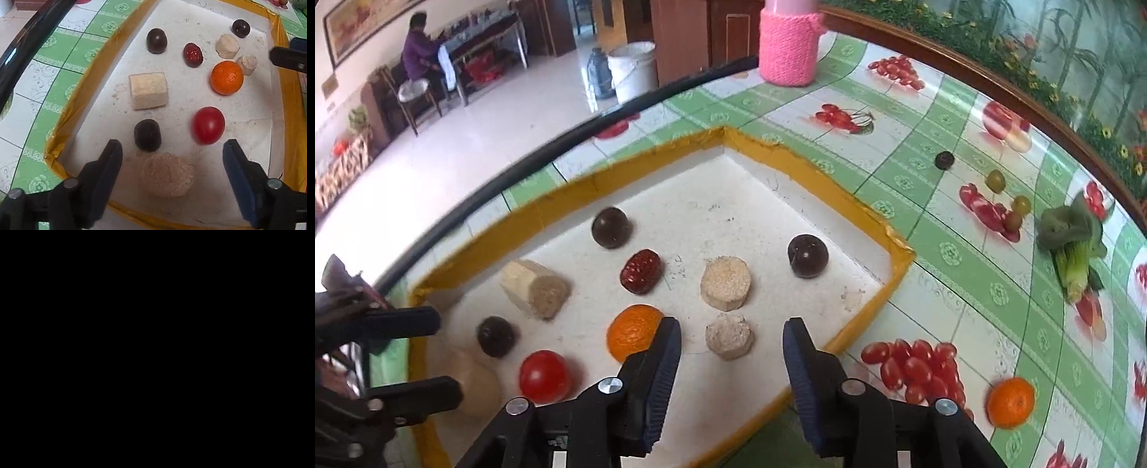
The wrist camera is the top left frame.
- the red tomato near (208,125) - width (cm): 3
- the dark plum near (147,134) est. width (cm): 2
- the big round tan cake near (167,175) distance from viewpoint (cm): 13
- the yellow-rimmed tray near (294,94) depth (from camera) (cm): 18
